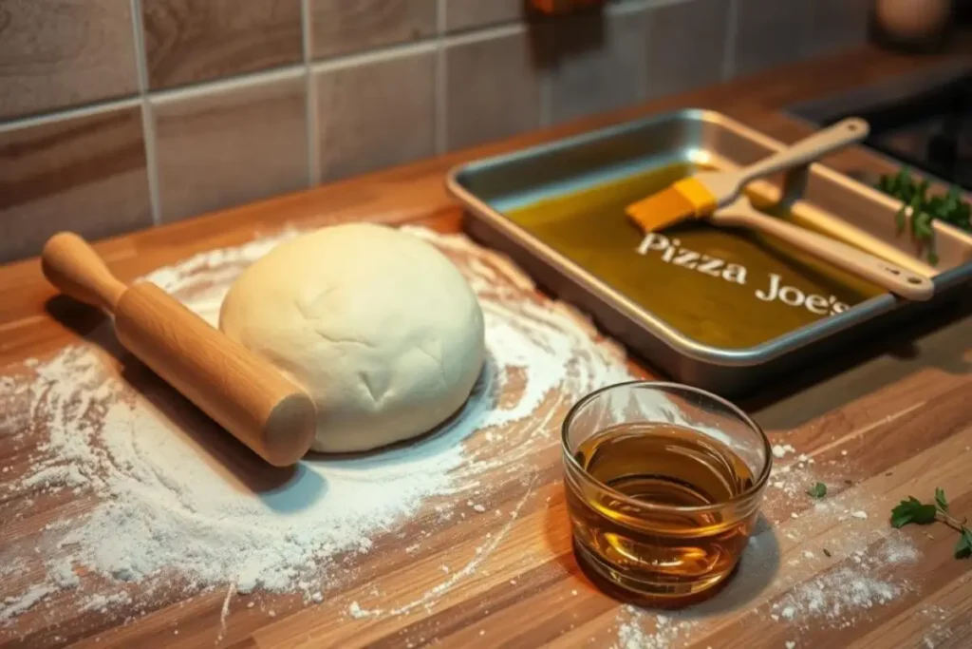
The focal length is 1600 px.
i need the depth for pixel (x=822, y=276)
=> About 1227 mm.
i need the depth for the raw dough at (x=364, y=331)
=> About 1040 mm.
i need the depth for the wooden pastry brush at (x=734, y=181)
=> About 1288 mm.
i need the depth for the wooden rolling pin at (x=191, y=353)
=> About 1042 mm.
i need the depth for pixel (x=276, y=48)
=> About 1260 mm.
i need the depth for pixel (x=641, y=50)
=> About 1484 mm.
